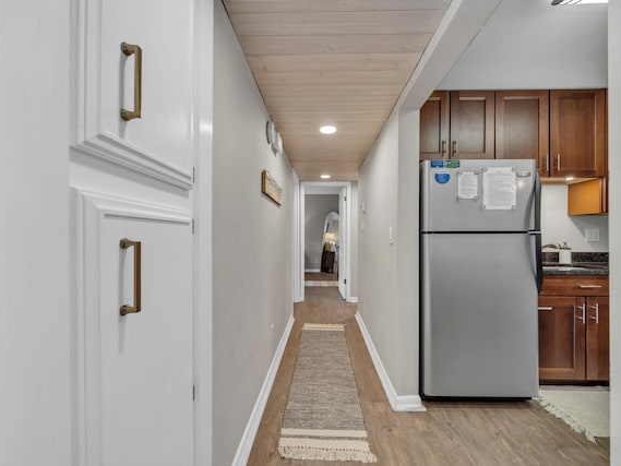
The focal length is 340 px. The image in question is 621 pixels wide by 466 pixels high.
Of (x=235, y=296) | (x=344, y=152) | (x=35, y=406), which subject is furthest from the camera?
(x=344, y=152)

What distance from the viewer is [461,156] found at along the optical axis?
2.55 meters

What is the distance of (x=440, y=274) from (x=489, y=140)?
113 centimetres

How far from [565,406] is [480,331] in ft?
2.49

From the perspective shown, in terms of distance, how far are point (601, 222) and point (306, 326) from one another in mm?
3198

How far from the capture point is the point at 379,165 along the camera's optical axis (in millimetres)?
3046

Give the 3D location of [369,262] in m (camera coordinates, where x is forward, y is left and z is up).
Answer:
(3.64, -0.64, -0.32)

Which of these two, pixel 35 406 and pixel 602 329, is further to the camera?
pixel 602 329

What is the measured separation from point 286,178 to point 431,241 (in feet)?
6.29

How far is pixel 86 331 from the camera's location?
20.8 inches

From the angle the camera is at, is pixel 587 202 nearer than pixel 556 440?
No

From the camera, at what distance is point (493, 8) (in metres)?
1.19

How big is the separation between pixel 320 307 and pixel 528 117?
150 inches

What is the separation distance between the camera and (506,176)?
2.28 metres

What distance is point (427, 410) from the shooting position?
87.3 inches

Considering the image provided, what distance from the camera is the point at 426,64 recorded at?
5.35 ft

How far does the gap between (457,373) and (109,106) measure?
2486 millimetres

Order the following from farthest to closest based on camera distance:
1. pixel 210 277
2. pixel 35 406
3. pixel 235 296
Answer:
pixel 235 296
pixel 210 277
pixel 35 406

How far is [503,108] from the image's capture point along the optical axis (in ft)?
8.39

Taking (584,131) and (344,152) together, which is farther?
(344,152)

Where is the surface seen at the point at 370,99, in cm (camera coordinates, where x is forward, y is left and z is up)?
(226, -41, 89)

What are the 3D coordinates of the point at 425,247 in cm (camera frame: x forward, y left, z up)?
(233, -80, -10)

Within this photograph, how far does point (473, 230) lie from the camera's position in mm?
2302
